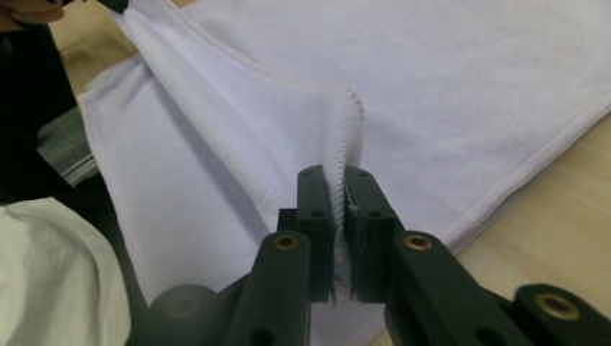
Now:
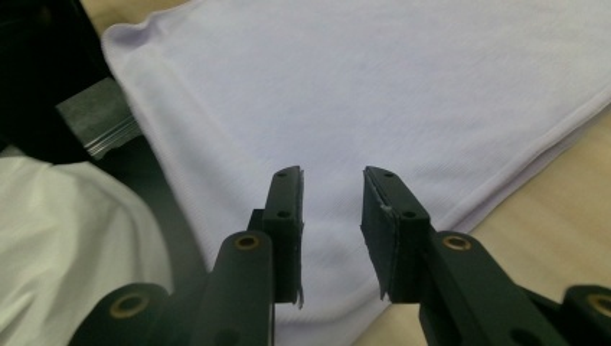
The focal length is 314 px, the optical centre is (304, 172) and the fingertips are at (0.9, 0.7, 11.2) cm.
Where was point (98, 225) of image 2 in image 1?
[52, 277]
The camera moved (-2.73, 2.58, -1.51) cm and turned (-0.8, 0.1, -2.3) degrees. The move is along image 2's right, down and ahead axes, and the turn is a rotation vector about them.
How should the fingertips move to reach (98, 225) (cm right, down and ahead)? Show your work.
Same point in image 1: (52, 277)
Lens distortion: small
Corrected for the turn = (52, 277) rotated by (0.8, -0.1, 2.3) degrees = (48, 262)
Shift in x = 48 - 98 = -50 px
Pixels from centre = 48 - 304 = -256 px
Depth = (focal length × move right - pixels from centre × move ahead) / shift = (314 × (-2.73) - (-256) × (-1.51)) / (-50) = (-857.22 - 386.56) / (-50) = -1243.78 / (-50) = 24.9 cm
Right of the camera = (x - centre x) × depth / focal length = (98 - 304) × 24.9 / 314 = -16.3 cm
Down from the camera = (y - centre y) × depth / focal length = (225 - 172) × 24.9 / 314 = 4.2 cm
From the fingertips = (right, down, depth) - fingertips = (-16.3, 4.2, 24.9) - (0.9, 0.7, 11.2) = (-17.2, 3.5, 13.7) cm
Between the fingers? no
